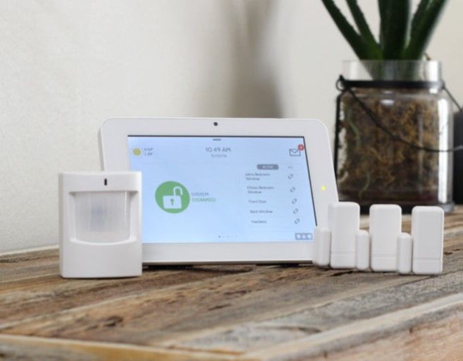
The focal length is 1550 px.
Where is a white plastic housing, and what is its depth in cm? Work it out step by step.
Pixel: (100, 224)
Edges: (100, 276), (101, 173)
Apparent span = sqrt((101 - 100)**2 + (276 - 173)**2) = 103 px
Actual span ~ 8.0 cm
Depth = focal length * actual span / apparent span = 1550 * 8.0 / 103 = 120.4 cm
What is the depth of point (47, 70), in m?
1.457
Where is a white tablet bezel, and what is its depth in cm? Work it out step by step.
Pixel: (227, 128)
Edges: (102, 151), (337, 200)
Apparent span = sqrt((337 - 102)**2 + (200 - 151)**2) = 240 px
Actual span ~ 19.9 cm
Depth = focal length * actual span / apparent span = 1550 * 19.9 / 240 = 128.5 cm
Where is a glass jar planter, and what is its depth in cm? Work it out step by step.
Pixel: (394, 134)
Edges: (387, 60), (404, 210)
Apparent span = sqrt((404 - 387)**2 + (210 - 60)**2) = 151 px
Actual span ~ 17.8 cm
Depth = focal length * actual span / apparent span = 1550 * 17.8 / 151 = 182.7 cm
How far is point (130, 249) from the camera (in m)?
1.205
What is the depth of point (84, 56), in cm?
151.7
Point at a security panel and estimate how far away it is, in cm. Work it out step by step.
Pixel: (225, 186)
Edges: (104, 167), (337, 201)
Apparent span = sqrt((337 - 104)**2 + (201 - 167)**2) = 235 px
Actual span ~ 19.5 cm
Depth = focal length * actual span / apparent span = 1550 * 19.5 / 235 = 128.6 cm
